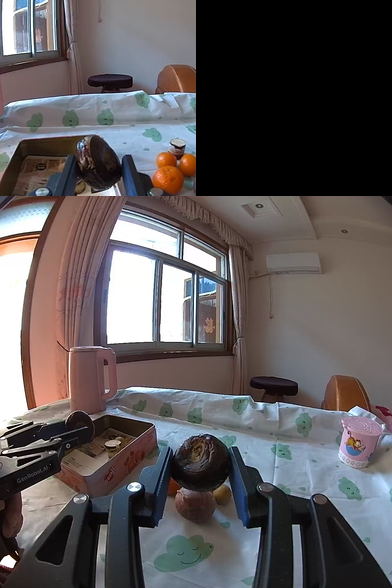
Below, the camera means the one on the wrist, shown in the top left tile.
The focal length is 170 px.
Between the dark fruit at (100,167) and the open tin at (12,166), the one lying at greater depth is the open tin.
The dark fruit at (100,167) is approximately 3.8 centimeters in width.
